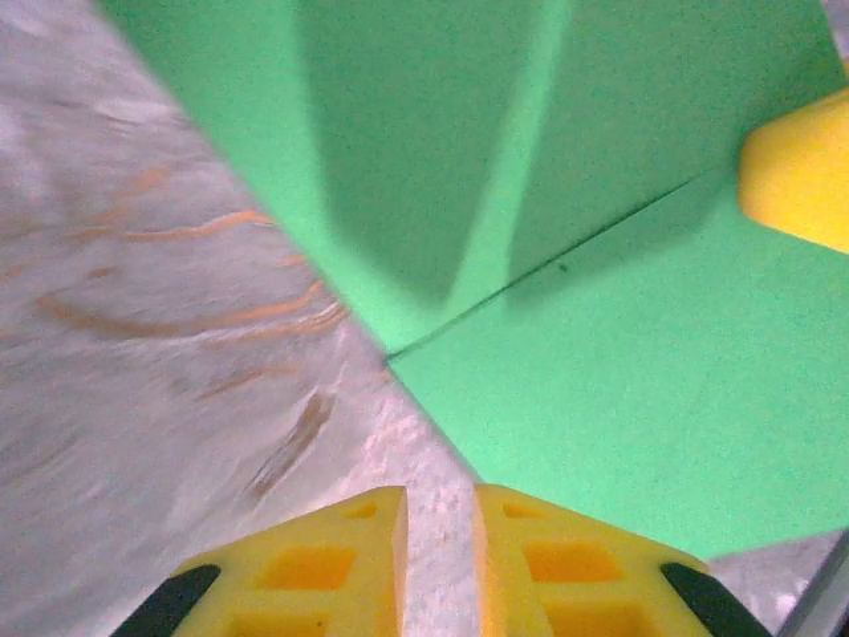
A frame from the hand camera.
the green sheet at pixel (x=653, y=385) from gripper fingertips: 5.9 centimeters
